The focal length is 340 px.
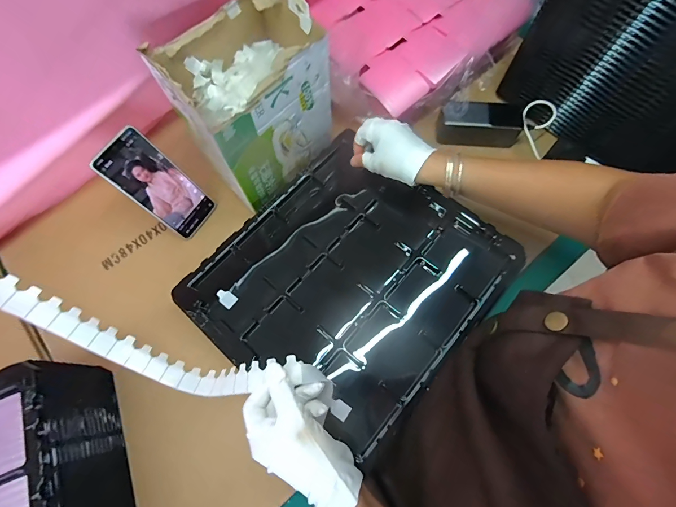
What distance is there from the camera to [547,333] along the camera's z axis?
0.923ft

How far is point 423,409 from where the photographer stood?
0.377 metres

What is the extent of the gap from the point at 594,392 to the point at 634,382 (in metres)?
0.026

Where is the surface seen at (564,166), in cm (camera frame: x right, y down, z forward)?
(28.2, -10.9, 42.9)

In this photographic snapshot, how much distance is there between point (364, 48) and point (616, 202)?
1.432 ft

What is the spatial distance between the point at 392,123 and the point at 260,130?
0.185m

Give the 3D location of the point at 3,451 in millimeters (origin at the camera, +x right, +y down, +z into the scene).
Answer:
(-338, 200, 348)

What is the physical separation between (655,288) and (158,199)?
0.571m

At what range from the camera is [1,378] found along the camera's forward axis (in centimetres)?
37.3

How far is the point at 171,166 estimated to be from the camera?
0.516 m

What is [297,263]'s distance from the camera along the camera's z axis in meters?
0.497

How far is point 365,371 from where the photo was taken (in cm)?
46.2

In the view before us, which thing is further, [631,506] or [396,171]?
[396,171]

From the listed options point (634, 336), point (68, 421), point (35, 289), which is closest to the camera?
point (634, 336)

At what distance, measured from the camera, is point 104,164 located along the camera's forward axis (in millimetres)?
457

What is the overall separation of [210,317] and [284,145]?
262 millimetres

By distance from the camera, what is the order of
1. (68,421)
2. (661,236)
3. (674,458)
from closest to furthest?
(674,458), (661,236), (68,421)

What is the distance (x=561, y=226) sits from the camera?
0.436m

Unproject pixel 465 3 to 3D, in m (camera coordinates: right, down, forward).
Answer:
(0.226, -0.442, 0.609)

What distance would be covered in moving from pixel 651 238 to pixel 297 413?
343 millimetres

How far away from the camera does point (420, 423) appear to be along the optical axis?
0.363 m

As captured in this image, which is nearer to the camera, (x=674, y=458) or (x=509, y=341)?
(x=674, y=458)
